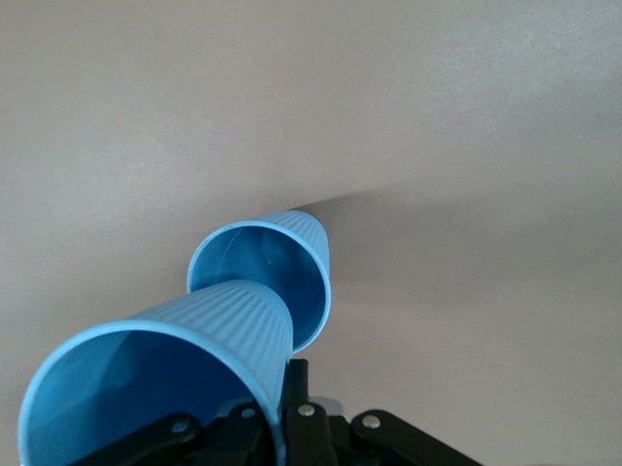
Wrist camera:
the point at (370, 367) depth (from camera)	33.3 cm.
standing cup (x, y)	(274, 263)
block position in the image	Not in this picture.
the held cup at (168, 366) distance to camera	18.4 cm.
closer to viewer the point at (582, 169) vs the point at (105, 271)	The point at (582, 169).
